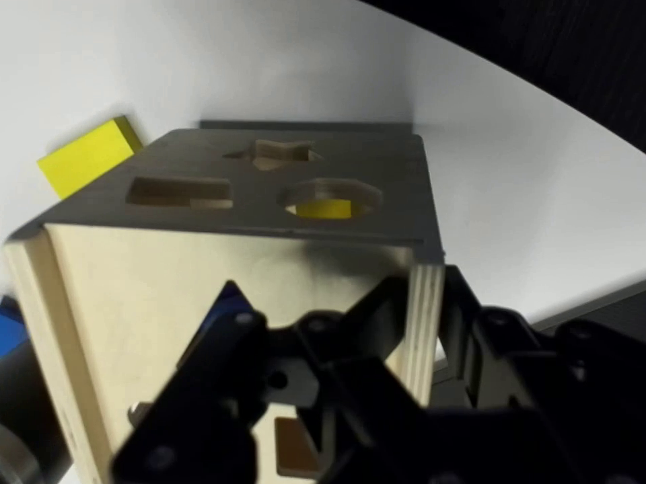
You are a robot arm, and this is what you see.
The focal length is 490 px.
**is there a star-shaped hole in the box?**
Yes, there's a star-shaped cutout in its darker panel.

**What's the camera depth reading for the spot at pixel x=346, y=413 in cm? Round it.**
9

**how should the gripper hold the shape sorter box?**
Pinch one of its wooden side walls firmly and keep the fingers clear of the cutouts.

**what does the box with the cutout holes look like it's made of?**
It looks like it's made of light-coloured wood.

